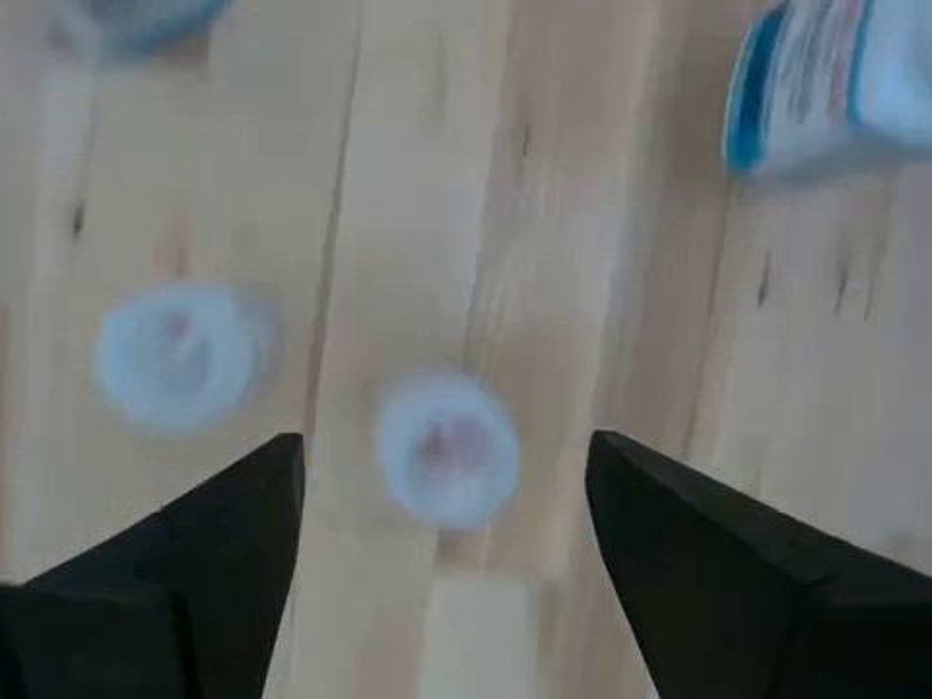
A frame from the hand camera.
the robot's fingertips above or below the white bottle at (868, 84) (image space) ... below
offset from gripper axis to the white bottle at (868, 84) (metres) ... 0.096 right; 0.063 up
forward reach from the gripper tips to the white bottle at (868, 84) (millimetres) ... 55
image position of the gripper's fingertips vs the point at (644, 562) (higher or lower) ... higher
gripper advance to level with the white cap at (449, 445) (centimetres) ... 2.7
